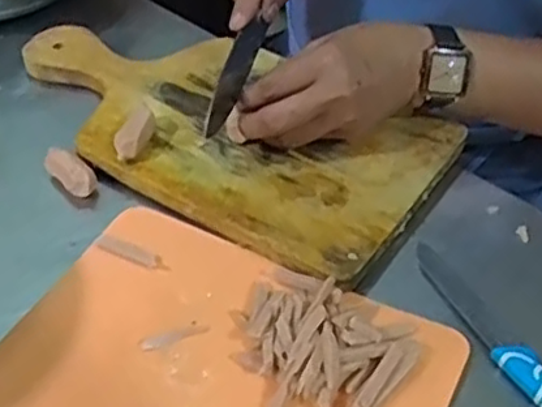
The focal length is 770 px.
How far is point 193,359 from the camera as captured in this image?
1.418ft

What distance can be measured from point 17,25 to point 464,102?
1.349 feet

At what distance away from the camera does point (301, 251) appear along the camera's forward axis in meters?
0.472

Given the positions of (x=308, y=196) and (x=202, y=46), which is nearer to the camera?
(x=308, y=196)

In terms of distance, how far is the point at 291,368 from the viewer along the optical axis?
0.403 meters

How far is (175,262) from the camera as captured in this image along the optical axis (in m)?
0.479

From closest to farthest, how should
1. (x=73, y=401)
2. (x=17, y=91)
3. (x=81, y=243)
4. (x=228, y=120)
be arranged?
(x=73, y=401)
(x=81, y=243)
(x=228, y=120)
(x=17, y=91)

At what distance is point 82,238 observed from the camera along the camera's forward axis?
19.65 inches

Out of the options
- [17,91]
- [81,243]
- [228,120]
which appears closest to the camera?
[81,243]

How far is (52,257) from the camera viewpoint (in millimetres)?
489

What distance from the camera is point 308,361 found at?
40.1 centimetres

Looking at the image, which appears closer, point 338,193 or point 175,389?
point 175,389

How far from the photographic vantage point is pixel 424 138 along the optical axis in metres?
0.554

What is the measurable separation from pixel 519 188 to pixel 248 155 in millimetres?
350

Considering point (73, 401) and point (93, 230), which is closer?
point (73, 401)

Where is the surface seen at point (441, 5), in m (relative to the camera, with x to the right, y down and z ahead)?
(0.139, -0.161, 0.628)

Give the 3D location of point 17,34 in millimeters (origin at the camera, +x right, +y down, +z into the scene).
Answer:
(-231, -154, 695)

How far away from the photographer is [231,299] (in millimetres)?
461

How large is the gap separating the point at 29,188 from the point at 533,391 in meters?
0.356

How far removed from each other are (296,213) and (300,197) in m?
0.016

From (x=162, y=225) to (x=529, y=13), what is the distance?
12.87 inches

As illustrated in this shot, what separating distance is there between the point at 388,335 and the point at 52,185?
0.859ft

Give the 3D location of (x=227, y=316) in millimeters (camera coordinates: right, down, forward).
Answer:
(-26, 66, 451)
